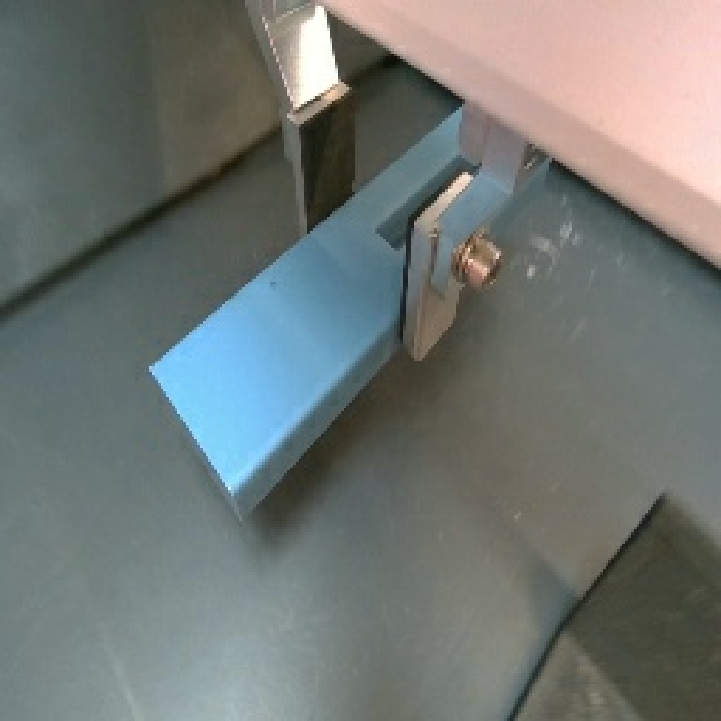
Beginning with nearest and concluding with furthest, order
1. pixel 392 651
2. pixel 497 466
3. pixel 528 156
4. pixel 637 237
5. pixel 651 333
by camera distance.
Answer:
pixel 528 156 → pixel 392 651 → pixel 497 466 → pixel 651 333 → pixel 637 237

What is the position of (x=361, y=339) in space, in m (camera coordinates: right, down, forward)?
(0.003, -0.005, 0.133)

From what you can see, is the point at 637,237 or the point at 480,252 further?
the point at 637,237

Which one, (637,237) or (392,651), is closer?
(392,651)

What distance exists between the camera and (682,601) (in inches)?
4.39

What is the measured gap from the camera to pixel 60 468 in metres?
0.15

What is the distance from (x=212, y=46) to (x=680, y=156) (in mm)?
212

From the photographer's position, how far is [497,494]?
0.502ft

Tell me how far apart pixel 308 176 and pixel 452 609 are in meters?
0.11

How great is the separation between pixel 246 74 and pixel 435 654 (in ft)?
0.69

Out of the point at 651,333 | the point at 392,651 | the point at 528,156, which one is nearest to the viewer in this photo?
the point at 528,156

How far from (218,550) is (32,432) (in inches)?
3.20

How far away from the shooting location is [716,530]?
0.15 meters

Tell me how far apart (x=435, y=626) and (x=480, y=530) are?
29 mm

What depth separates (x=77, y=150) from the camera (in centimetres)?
18.7

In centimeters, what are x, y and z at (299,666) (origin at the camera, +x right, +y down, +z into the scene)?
(-1.5, 6.8, 12.9)

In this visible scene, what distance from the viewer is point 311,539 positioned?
14.6 cm

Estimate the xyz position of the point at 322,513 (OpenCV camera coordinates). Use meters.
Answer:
(-0.010, 0.039, 0.150)

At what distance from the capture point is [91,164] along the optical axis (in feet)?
0.62

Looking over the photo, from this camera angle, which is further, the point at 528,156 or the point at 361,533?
the point at 361,533

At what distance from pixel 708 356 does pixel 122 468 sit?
0.23m

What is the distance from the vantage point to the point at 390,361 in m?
0.18

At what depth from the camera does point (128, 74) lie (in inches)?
7.63
